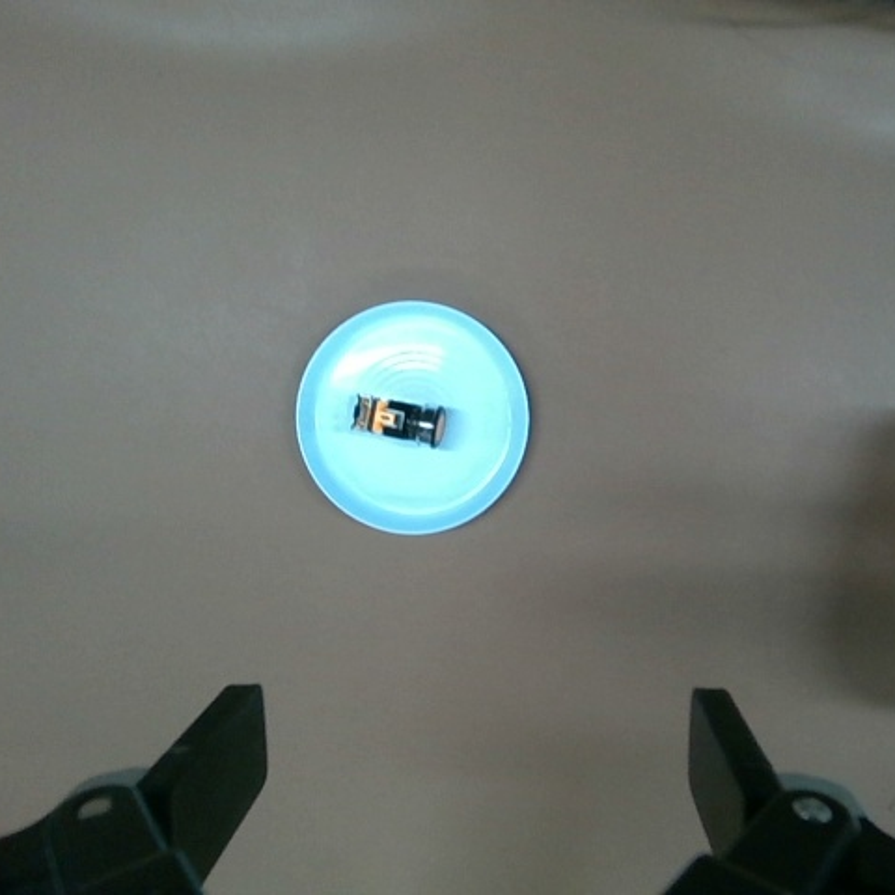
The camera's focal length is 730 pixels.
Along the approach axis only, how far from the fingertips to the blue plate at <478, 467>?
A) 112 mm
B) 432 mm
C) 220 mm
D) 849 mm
B) 432 mm
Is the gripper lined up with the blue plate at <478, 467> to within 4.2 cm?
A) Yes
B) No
A) Yes
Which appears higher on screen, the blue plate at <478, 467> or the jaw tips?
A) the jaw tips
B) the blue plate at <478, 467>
B) the blue plate at <478, 467>
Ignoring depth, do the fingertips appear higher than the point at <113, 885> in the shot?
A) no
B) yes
B) yes
